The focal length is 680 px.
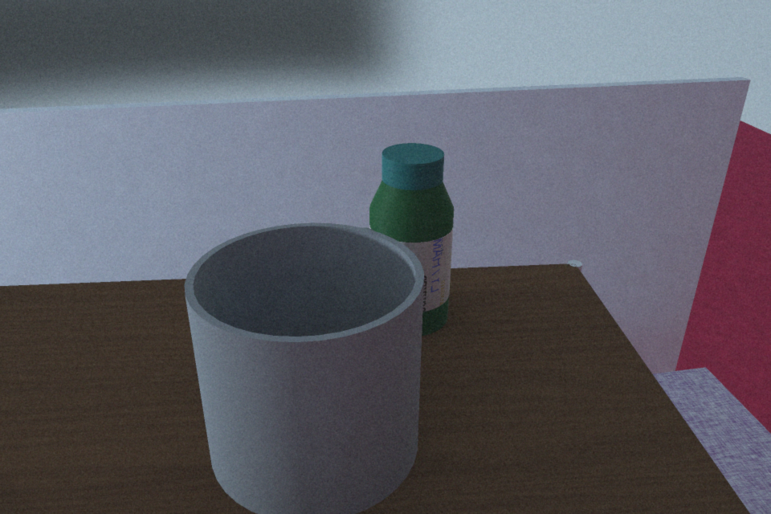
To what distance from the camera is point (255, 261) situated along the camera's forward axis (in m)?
0.280

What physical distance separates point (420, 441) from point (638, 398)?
0.343 feet

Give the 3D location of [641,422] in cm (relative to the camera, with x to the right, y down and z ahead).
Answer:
(11.2, 7.2, 29.5)

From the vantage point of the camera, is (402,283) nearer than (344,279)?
Yes

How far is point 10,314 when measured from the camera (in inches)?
14.45

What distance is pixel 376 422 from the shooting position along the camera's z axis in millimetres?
235

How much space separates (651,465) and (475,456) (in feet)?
0.232

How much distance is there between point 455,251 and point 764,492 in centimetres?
57.7

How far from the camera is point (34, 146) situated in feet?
3.043

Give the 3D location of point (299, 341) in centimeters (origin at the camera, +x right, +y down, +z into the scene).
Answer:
(-2.6, 2.6, 20.9)

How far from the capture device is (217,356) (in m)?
0.222

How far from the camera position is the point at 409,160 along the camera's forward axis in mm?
317

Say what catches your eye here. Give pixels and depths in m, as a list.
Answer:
- mug (308, 390): 0.218 m

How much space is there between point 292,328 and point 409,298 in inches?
3.51

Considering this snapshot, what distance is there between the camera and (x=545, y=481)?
26.5cm

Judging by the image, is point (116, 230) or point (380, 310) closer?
point (380, 310)

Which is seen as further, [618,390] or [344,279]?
[618,390]

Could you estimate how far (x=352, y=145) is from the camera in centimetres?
101.2
